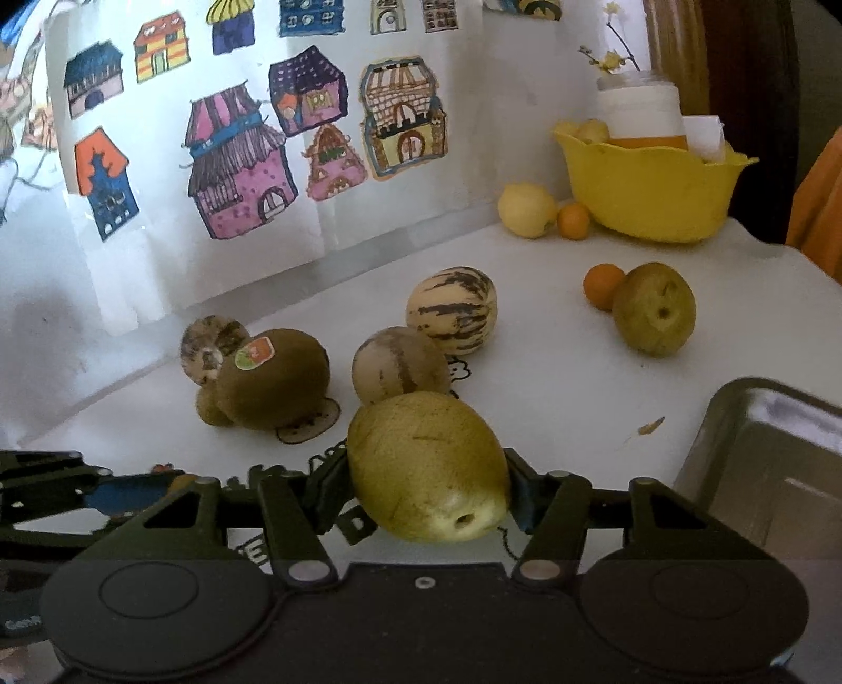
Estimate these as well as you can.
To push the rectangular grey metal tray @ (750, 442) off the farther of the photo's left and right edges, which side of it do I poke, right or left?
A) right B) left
A)
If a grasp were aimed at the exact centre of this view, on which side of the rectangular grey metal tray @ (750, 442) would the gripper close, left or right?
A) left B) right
A)
